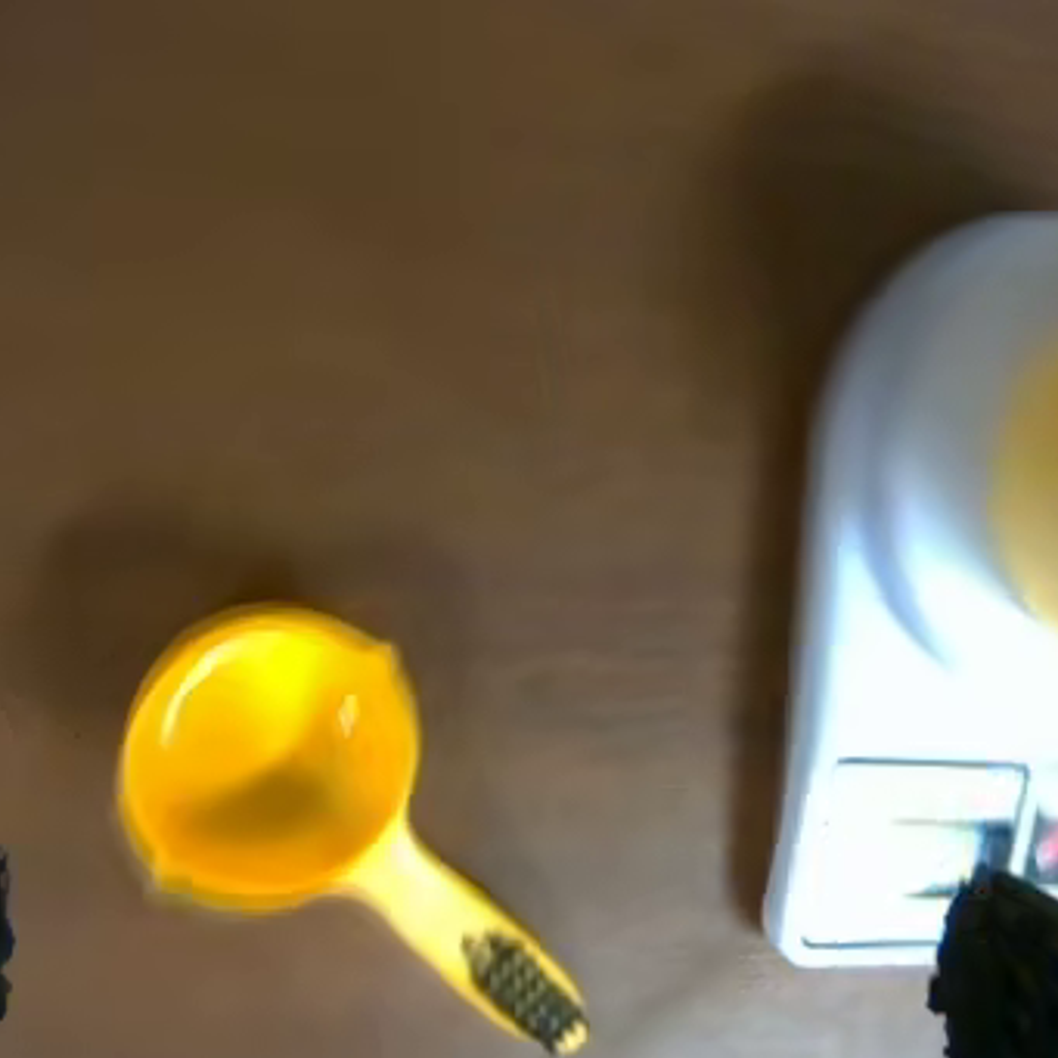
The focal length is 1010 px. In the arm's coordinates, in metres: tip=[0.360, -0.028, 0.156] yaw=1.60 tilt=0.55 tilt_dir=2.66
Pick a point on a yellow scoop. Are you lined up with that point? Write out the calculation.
Yellow scoop: at (274, 733)
Spot straight below the gripper: (303, 706)
Error right in the image ≈ -0.006 m
Error up in the image ≈ -0.007 m
Image right, in the arm's axes = (cos(yaw), sin(yaw)) = (cos(1.60), sin(1.60)) = (-0.029, 1.000)
Image up, in the arm's axes = (-sin(yaw), cos(yaw)) = (-1.000, -0.029)
Move = error right · image right + error up · image up = -0.006 · (-0.029, 1.000) + (-0.007) · (-1.000, -0.029) = (0.007, -0.006) m
Target = tip + move = (0.360, -0.028) + (0.007, -0.006) = (0.367, -0.034) m
Distance to move = √(0.007² + (-0.006)²) = 0.009 m
Lined up (within 0.02 m)? 0.009 < 0.02, so yes
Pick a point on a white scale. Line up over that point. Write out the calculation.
White scale: at (991, 746)
Spot straight below the gripper: (303, 706)
Error right in the image ≈ 0.198 m
Error up in the image ≈ -0.016 m
Image right, in the arm's axes = (cos(yaw), sin(yaw)) = (cos(1.60), sin(1.60)) = (-0.029, 1.000)
Image up, in the arm's axes = (-sin(yaw), cos(yaw)) = (-1.000, -0.029)
Move = error right · image right + error up · image up = 0.198 · (-0.029, 1.000) + (-0.016) · (-1.000, -0.029) = (0.010, 0.198) m
Target = tip + move = (0.360, -0.028) + (0.010, 0.198) = (0.370, 0.170) m
Distance to move = √(0.010² + 0.198²) = 0.198 m
Lined up before the move (within 0.02 m)? 0.198 ≥ 0.02, so no
